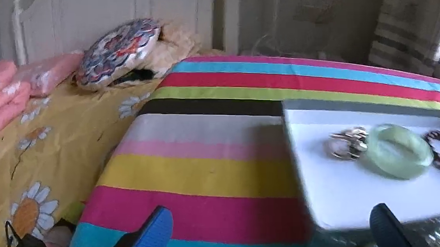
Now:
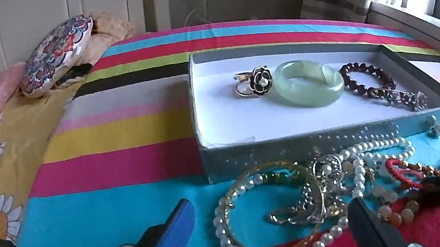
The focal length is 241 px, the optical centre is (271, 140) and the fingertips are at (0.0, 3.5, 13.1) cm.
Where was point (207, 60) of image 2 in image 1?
[300, 108]
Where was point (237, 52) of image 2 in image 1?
[332, 105]
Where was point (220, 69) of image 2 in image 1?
[313, 120]
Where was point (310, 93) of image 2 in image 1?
[402, 164]
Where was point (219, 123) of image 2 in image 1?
[321, 188]
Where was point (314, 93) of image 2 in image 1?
[406, 165]
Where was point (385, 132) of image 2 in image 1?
out of view
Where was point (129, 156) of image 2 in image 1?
[216, 207]
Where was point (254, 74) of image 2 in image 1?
[353, 136]
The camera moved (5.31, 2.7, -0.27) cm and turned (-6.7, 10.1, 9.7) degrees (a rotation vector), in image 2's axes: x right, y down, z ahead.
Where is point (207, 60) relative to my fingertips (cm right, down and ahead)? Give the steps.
In image 1: (300, 108)
Lens distortion: too large to triangulate
Depth ≈ 27.2 cm
Right of the camera ≈ -7.7 cm
Down from the camera ≈ -9.6 cm
Offset = (right, down, depth) − fingertips = (-7.7, -9.6, 27.2) − (0.0, 3.5, 13.1) = (-7.7, -13.1, 14.1) cm
If I closed now, would that point be between the fingertips? no
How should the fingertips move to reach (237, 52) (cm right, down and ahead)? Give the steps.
In image 1: (332, 105)
Lens distortion: too large to triangulate
Depth ≈ 28.1 cm
Right of the camera ≈ -4.2 cm
Down from the camera ≈ -10.9 cm
Offset = (right, down, depth) − fingertips = (-4.2, -10.9, 28.1) − (0.0, 3.5, 13.1) = (-4.2, -14.4, 15.0) cm
If I closed now, would that point be between the fingertips? no
